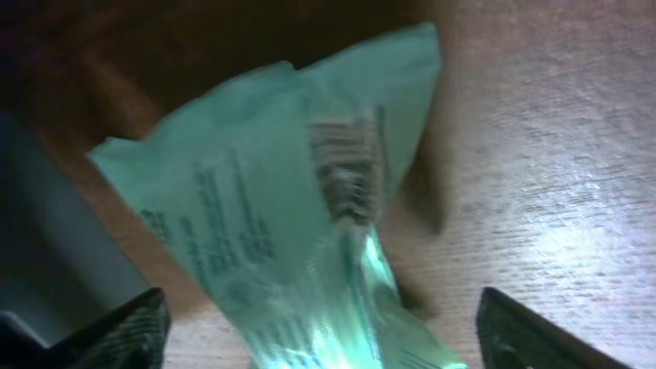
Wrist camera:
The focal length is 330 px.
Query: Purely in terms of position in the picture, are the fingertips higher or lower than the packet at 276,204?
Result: The fingertips are lower in the picture.
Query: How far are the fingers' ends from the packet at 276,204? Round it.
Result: I estimate 0.04 metres.
